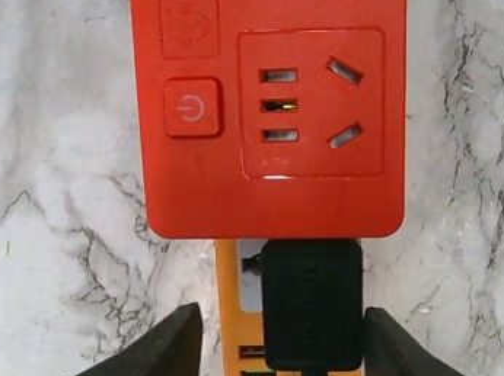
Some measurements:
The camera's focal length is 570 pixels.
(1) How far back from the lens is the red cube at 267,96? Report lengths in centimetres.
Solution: 12.6 cm
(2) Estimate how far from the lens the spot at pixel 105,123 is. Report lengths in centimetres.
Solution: 22.6 cm
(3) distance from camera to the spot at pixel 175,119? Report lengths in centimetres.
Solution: 12.8 cm
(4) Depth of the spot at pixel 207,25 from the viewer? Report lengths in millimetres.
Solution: 126 mm
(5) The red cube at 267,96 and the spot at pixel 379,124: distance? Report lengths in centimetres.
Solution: 2.5 cm
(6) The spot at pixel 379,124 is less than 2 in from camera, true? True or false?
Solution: False
